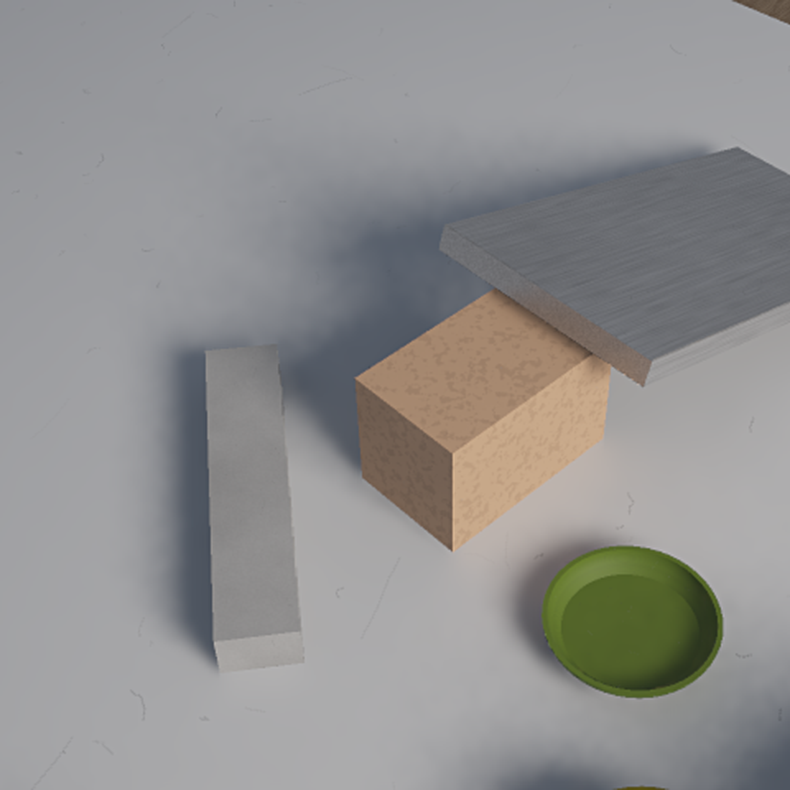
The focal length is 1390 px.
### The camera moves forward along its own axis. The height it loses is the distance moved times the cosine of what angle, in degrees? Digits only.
45

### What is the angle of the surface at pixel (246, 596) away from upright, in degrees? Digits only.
90

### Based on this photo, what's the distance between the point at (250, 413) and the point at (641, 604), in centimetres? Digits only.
17.2

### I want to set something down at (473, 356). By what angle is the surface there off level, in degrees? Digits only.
0

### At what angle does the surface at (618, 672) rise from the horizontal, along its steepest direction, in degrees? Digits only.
0

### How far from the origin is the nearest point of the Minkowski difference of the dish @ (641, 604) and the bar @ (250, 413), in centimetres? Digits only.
8.6

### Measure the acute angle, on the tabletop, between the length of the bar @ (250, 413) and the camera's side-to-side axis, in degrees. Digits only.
83

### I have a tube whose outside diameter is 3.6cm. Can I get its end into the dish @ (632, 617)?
yes

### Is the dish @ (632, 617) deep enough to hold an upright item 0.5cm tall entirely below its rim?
yes

